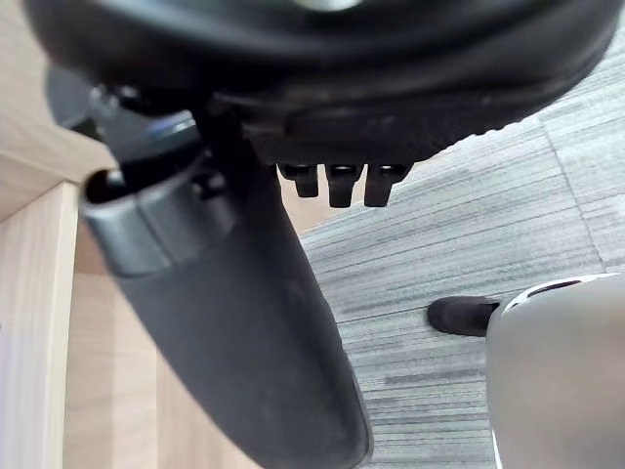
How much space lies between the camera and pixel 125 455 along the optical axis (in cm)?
50.4

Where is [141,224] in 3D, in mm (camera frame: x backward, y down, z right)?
(-48, -2, -28)

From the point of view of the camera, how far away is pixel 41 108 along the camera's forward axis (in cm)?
25.8

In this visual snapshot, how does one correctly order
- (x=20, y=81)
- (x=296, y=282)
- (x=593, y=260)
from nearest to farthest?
1. (x=296, y=282)
2. (x=20, y=81)
3. (x=593, y=260)

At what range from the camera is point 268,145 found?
0.205ft

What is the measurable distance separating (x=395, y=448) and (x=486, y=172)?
0.547 m

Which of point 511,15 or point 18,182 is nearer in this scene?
point 511,15

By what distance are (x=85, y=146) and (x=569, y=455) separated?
447mm

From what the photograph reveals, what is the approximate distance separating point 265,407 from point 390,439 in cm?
61.4

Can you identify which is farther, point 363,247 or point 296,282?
point 363,247

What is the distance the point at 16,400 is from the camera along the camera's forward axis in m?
0.294

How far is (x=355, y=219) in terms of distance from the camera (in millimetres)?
674

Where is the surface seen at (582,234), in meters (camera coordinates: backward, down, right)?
(-0.487, -0.002, 0.440)

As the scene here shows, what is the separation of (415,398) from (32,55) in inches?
26.61

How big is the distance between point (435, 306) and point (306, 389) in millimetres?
550

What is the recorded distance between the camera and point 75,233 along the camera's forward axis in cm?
35.6

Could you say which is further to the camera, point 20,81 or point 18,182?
point 18,182

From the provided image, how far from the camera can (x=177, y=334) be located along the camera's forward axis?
0.182ft

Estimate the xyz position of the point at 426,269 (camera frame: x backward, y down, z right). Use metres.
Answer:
(-0.585, 0.067, 0.215)

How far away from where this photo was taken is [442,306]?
547 millimetres

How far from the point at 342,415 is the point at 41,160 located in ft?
1.283

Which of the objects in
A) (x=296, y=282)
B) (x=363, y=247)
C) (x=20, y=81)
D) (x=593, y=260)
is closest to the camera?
(x=296, y=282)

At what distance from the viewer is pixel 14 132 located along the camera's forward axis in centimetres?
26.7
